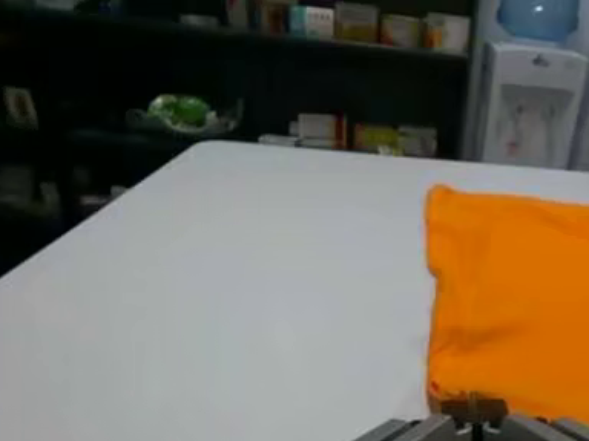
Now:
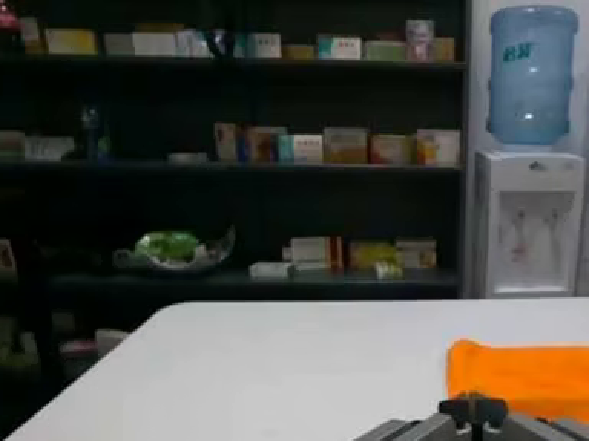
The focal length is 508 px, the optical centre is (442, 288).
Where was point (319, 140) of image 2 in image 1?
[330, 14]
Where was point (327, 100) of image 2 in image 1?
out of view
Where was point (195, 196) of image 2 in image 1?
[206, 62]
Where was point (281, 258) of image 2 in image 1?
[288, 132]
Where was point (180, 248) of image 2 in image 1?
[192, 113]
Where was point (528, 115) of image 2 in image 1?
[538, 7]
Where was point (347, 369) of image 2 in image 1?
[346, 195]
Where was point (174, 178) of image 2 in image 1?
[186, 40]
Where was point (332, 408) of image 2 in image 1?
[333, 216]
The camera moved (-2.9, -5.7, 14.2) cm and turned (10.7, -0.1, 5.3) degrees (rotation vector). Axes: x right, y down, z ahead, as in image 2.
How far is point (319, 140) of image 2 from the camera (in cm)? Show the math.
Same point in image 1: (330, 14)
Lens distortion: small
Corrected for the turn = (330, 14) rotated by (-10.7, 0.1, -5.3) degrees = (320, 137)
Disparity in y = 137 - 140 = -3 px, too small to triangulate
Depth by eye ≈ 170.1 cm
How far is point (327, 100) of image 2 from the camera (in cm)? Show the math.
Same point in image 1: out of view, so can't triangulate
Depth by eye ≈ 175.6 cm
